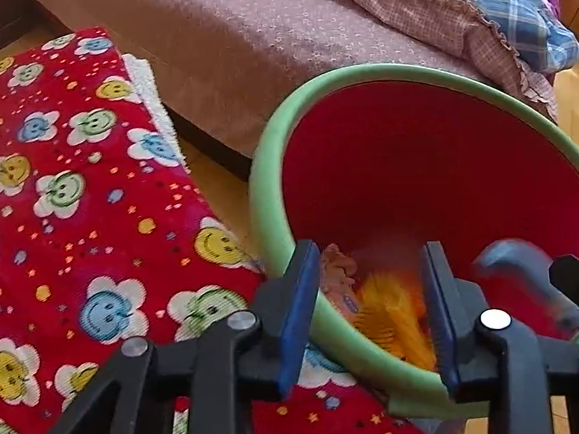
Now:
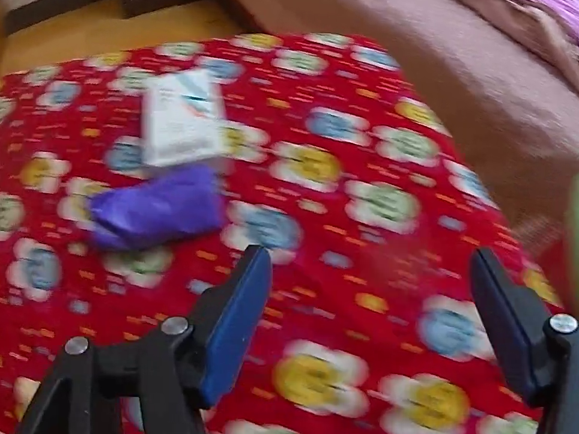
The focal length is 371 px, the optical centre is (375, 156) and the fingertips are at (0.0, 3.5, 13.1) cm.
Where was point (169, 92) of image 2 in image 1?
out of view
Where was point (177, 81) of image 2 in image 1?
out of view
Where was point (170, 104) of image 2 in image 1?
out of view
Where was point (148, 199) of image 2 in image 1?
out of view
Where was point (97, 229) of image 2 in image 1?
out of view
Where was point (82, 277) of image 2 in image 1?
out of view
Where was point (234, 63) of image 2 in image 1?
out of view
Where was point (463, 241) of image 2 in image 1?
[126, 211]
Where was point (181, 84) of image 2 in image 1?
out of view
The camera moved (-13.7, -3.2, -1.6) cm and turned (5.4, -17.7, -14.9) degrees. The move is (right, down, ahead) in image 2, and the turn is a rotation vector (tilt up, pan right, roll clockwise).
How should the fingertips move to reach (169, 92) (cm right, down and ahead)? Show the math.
In image 1: out of view, so can't triangulate
Estimated depth ≈ 22.5 cm
Right of the camera ≈ -14.3 cm
Down from the camera ≈ -4.5 cm
From the fingertips = (right, down, depth) − fingertips = (-14.3, -4.5, 22.5) − (0.0, 3.5, 13.1) = (-14.3, -8.0, 9.4) cm
Between the fingers? no
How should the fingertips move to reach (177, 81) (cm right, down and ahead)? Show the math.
In image 1: out of view, so can't triangulate
Estimated depth ≈ 23.3 cm
Right of the camera ≈ -14.1 cm
Down from the camera ≈ -5.3 cm
From the fingertips = (right, down, depth) − fingertips = (-14.1, -5.3, 23.3) − (0.0, 3.5, 13.1) = (-14.1, -8.8, 10.2) cm
Between the fingers? no
